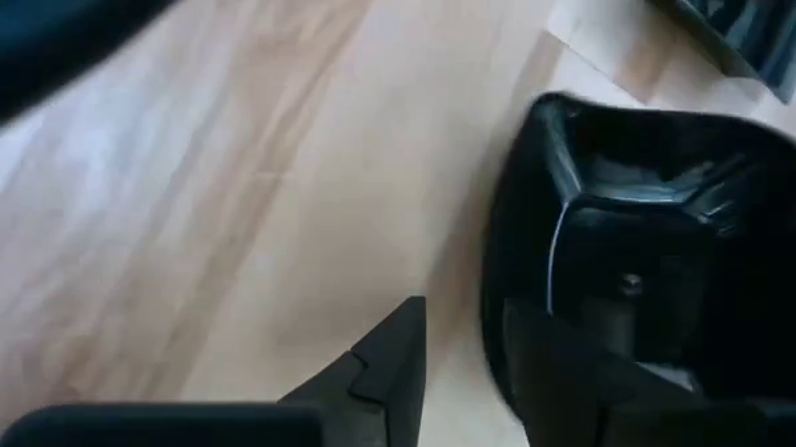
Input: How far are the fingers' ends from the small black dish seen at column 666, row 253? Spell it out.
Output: six centimetres
